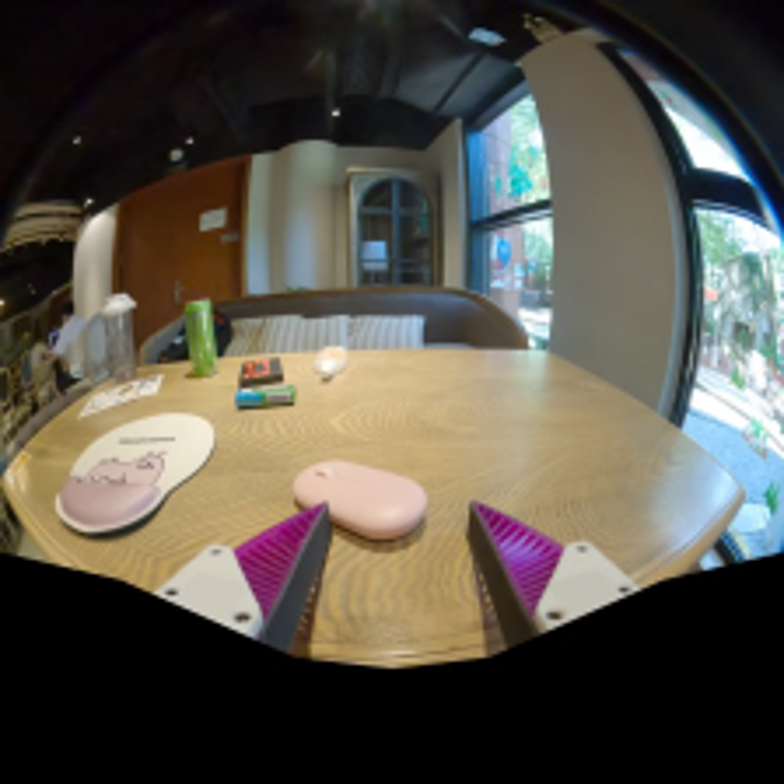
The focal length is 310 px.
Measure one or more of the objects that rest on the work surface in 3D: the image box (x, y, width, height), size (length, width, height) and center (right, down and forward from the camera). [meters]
1. pink computer mouse: [294, 462, 133, 77], [0.094, 0.049, 0.027], [-0.024, 0.077, 0.203] m

